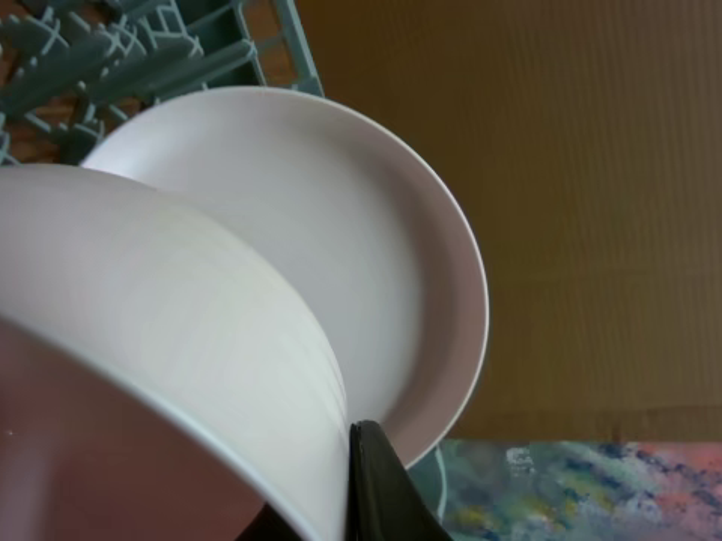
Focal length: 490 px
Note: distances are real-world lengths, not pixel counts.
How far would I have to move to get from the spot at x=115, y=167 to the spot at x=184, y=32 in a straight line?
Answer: It's about 7.9 inches.
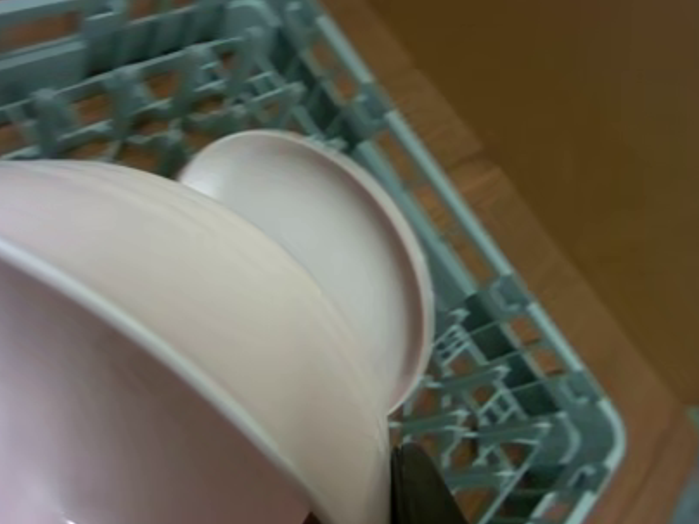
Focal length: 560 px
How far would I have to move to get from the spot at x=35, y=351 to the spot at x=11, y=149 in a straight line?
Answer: It's about 13.3 inches.
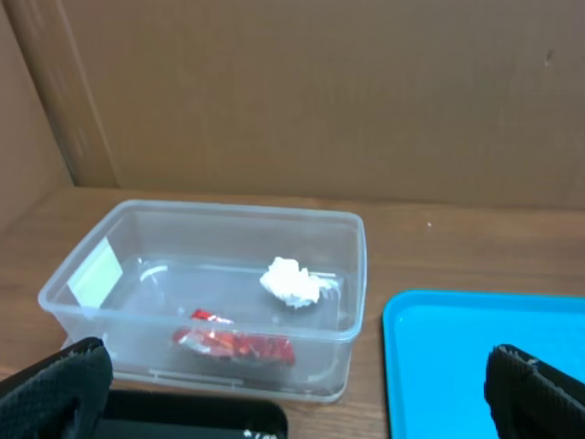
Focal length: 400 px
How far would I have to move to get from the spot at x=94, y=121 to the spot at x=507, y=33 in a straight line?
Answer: It's about 26.9 inches.
